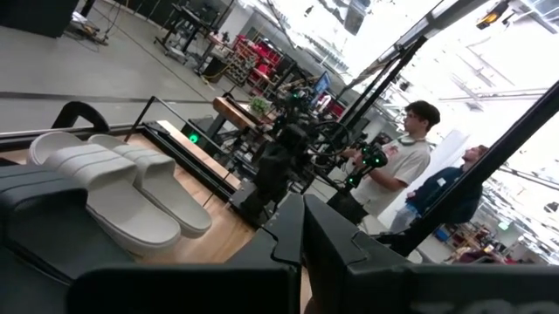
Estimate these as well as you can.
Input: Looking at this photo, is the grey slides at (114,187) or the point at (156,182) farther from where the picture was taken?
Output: the point at (156,182)
